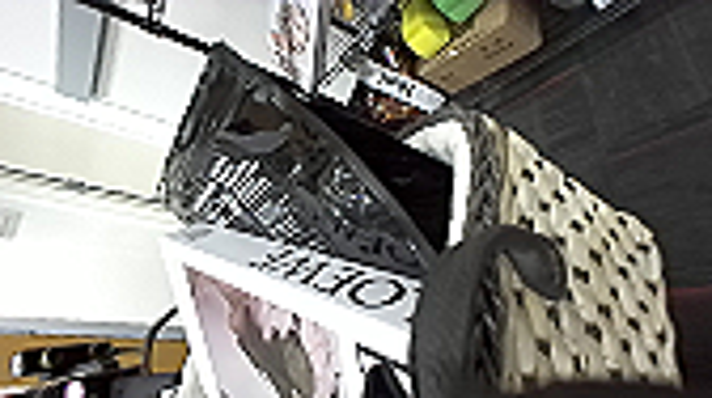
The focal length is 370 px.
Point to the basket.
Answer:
(578,264)

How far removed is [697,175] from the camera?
0.916 meters

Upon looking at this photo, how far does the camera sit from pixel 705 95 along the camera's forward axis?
936 millimetres
